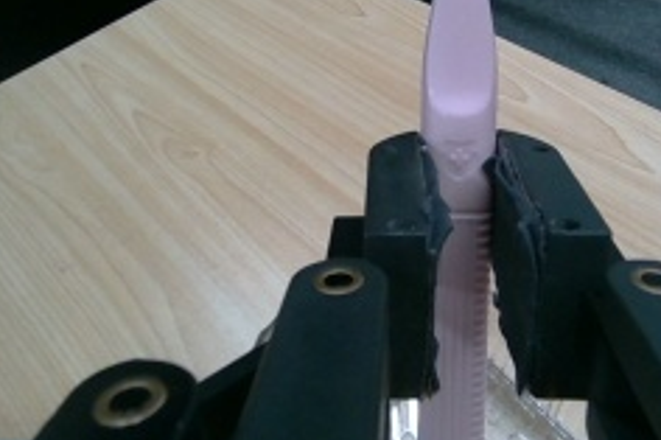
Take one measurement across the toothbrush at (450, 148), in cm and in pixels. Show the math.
True size ~ 1.1 cm
Opposite edges: (426, 148), (494, 148)
Size in the image = 494 - 426 = 68 px
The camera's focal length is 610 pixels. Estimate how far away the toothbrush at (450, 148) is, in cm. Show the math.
Depth = focal length * true size / size in the image = 610 * 1.1 / 68 = 9.9 cm
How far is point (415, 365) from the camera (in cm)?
7.8
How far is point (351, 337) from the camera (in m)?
0.061
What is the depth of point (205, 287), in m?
0.301
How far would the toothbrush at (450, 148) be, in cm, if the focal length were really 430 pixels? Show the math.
Depth = focal length * true size / size in the image = 430 * 1.1 / 68 = 7.0 cm
